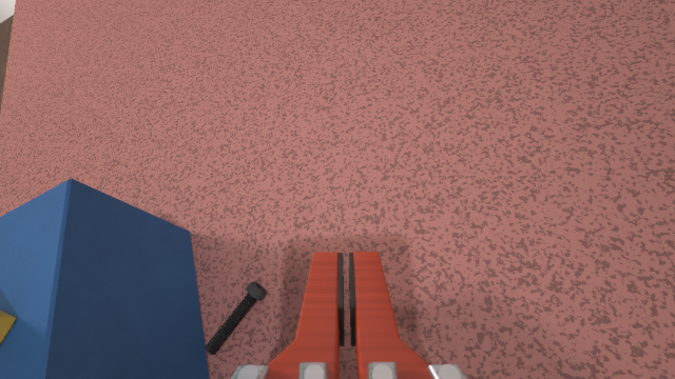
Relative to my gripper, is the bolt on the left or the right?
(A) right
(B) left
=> (B) left
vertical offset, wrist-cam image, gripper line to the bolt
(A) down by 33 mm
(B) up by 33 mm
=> (A) down by 33 mm
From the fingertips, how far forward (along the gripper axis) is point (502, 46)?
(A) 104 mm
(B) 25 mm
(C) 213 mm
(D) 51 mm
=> (A) 104 mm
